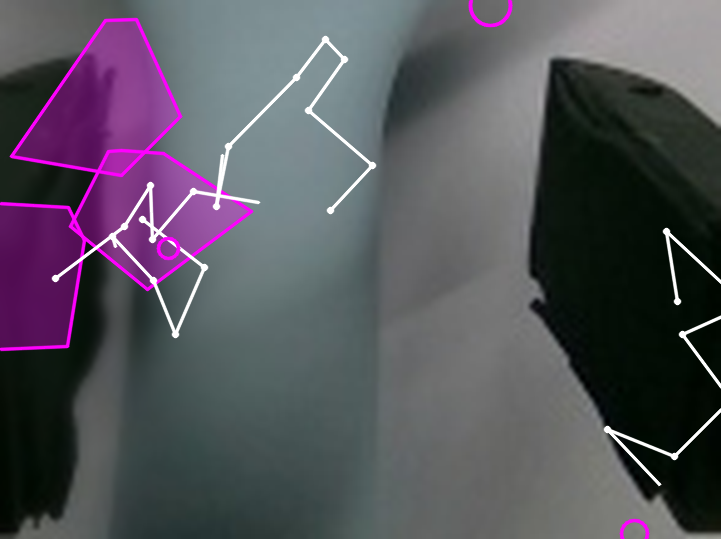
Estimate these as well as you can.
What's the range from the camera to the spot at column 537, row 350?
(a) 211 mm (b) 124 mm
(b) 124 mm
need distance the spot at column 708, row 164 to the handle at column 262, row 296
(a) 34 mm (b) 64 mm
(a) 34 mm
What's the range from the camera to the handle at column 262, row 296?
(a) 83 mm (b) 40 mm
(a) 83 mm
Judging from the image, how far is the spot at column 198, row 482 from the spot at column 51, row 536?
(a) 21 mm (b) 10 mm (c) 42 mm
(c) 42 mm
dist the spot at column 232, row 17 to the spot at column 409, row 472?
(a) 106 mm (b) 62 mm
(b) 62 mm
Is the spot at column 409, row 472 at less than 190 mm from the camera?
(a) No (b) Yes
(b) Yes
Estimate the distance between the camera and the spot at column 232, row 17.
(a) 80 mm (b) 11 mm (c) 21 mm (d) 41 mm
(a) 80 mm
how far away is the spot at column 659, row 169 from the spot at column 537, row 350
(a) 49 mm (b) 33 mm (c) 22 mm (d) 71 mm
(a) 49 mm
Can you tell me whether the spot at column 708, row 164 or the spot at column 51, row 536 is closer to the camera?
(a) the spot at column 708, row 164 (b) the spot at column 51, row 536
(a) the spot at column 708, row 164
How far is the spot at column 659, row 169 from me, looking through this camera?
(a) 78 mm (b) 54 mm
(a) 78 mm
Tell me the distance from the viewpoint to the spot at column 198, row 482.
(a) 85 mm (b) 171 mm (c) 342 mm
(a) 85 mm
